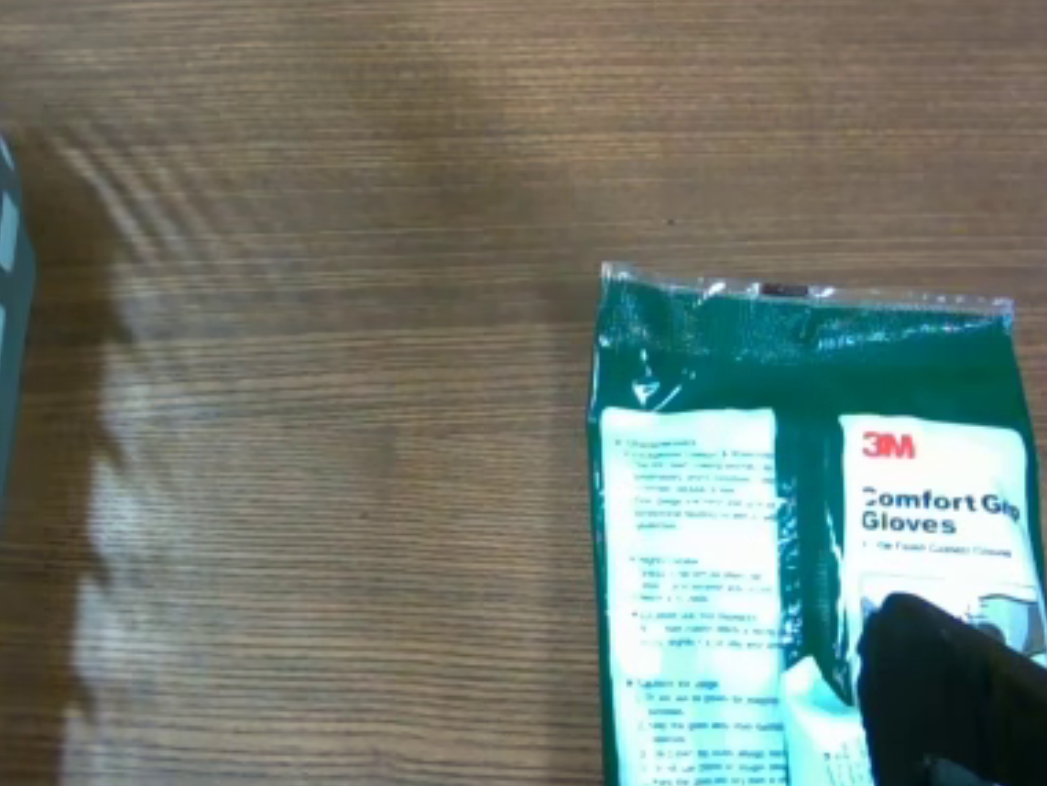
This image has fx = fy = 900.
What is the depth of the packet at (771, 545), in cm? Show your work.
Physical size ≈ 13.1 cm
Edges: (594, 545), (1040, 545)
Size in pixels = 1040 - 594 = 446 px
Distance = focal length · physical size / size in pixels = 900 · 13.1 / 446 = 26.4 cm
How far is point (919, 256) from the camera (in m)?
0.299
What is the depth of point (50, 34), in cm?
32.4
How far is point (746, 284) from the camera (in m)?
0.296
